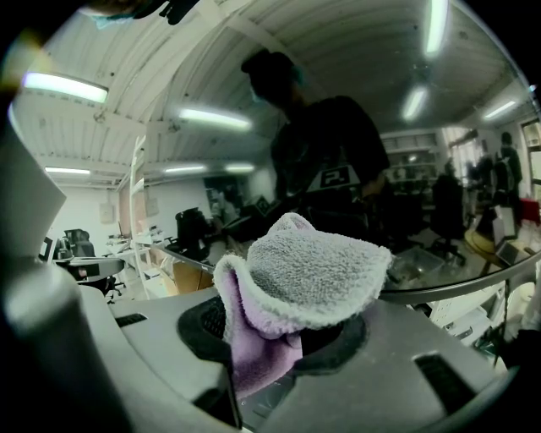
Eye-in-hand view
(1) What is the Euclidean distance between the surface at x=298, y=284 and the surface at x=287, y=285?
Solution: 5 mm
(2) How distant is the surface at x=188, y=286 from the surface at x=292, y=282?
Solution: 935 mm
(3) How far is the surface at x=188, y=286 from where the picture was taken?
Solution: 674 mm
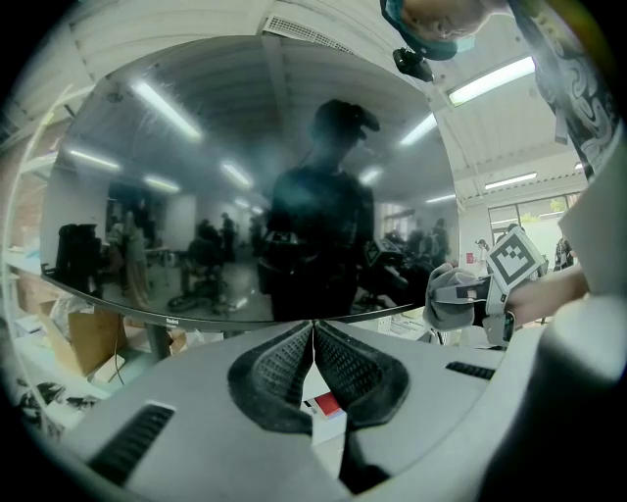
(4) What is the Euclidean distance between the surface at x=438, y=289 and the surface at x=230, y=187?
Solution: 384 mm
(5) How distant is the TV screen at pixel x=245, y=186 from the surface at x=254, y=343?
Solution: 176 mm
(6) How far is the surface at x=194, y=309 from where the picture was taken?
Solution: 165 mm
